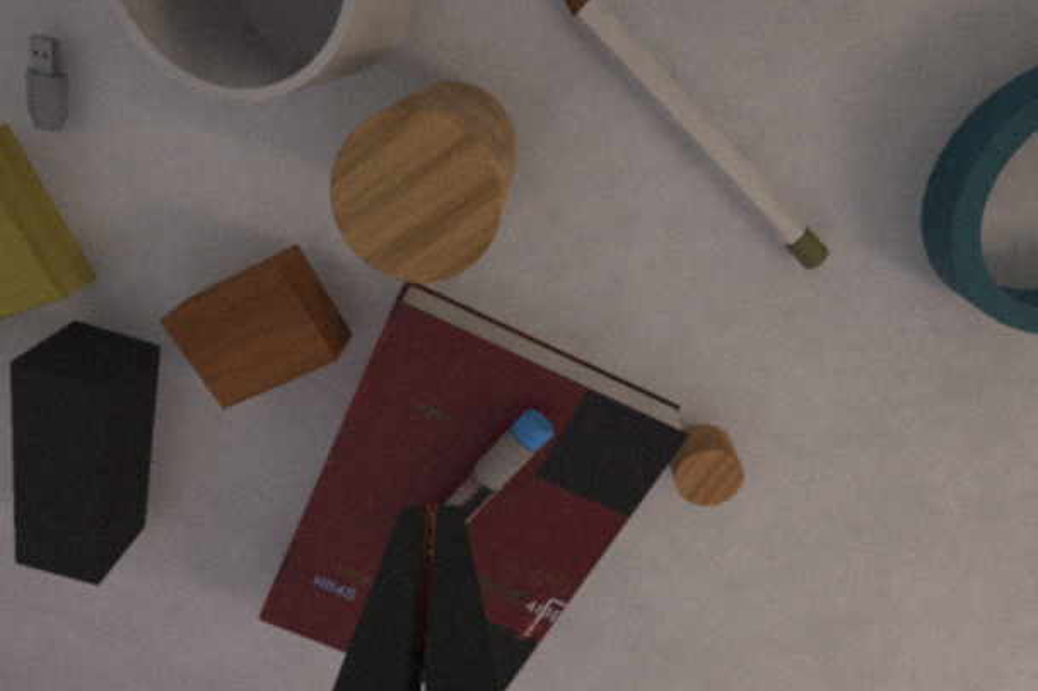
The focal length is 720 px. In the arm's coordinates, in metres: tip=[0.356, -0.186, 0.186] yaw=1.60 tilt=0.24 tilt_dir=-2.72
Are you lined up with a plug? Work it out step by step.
Plug: at (46, 84)
Where the gripper would land: (497, 247)
Offset right in the picture ≈ -0.164 m
Offset up in the picture ≈ 0.063 m
Picture right, in the arm's axes = (cos(yaw), sin(yaw)) = (cos(1.60), sin(1.60)) = (-0.029, 1.000)
Picture up, in the arm's axes = (-sin(yaw), cos(yaw)) = (-1.000, -0.029)
Move = offset right × picture right + offset up × picture up = -0.164 × (-0.029, 1.000) + 0.063 × (-1.000, -0.029) = (-0.058, -0.166) m
New position = tip + move = (0.356, -0.186) + (-0.058, -0.166) = (0.298, -0.352) m
Distance to move = √((-0.058)² + (-0.166)²) = 0.176 m
Lined up (within 0.02 m)? 0.176 ≥ 0.02, so no
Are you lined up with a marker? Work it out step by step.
Marker: at (499, 463)
Where the gripper would land: (497, 247)
Offset right in the picture ≈ 0.003 m
Offset up in the picture ≈ -0.078 m
Picture right, in the arm's axes = (cos(yaw), sin(yaw)) = (cos(1.60), sin(1.60)) = (-0.029, 1.000)
Picture up, in the arm's axes = (-sin(yaw), cos(yaw)) = (-1.000, -0.029)
Move = offset right × picture right + offset up × picture up = 0.003 × (-0.029, 1.000) + (-0.078) × (-1.000, -0.029) = (0.078, 0.005) m
New position = tip + move = (0.356, -0.186) + (0.078, 0.005) = (0.434, -0.181) m
Distance to move = √(0.078² + 0.005²) = 0.078 m
Lined up (within 0.02 m)? 0.078 ≥ 0.02, so no
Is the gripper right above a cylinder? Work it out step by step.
Cylinder: at (425, 181)
Where the gripper would land: (497, 247)
Offset right in the picture ≈ -0.014 m
Offset up in the picture ≈ 0.043 m
Picture right, in the arm's axes = (cos(yaw), sin(yaw)) = (cos(1.60), sin(1.60)) = (-0.029, 1.000)
Picture up, in the arm's axes = (-sin(yaw), cos(yaw)) = (-1.000, -0.029)
Move = offset right × picture right + offset up × picture up = -0.014 × (-0.029, 1.000) + 0.043 × (-1.000, -0.029) = (-0.043, -0.015) m
New position = tip + move = (0.356, -0.186) + (-0.043, -0.015) = (0.313, -0.201) m
Distance to move = √((-0.043)² + (-0.015)²) = 0.046 m
Lined up (within 0.02 m)? 0.046 ≥ 0.02, so no
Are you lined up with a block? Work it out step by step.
Block: at (258, 328)
Where the gripper would land: (497, 247)
Offset right in the picture ≈ -0.094 m
Offset up in the picture ≈ -0.026 m
Picture right, in the arm's axes = (cos(yaw), sin(yaw)) = (cos(1.60), sin(1.60)) = (-0.029, 1.000)
Picture up, in the arm's axes = (-sin(yaw), cos(yaw)) = (-1.000, -0.029)
Move = offset right × picture right + offset up × picture up = -0.094 × (-0.029, 1.000) + (-0.026) × (-1.000, -0.029) = (0.029, -0.093) m
New position = tip + move = (0.356, -0.186) + (0.029, -0.093) = (0.385, -0.279) m
Distance to move = √(0.029² + (-0.093)²) = 0.097 m
Lined up (within 0.02 m)? 0.097 ≥ 0.02, so no
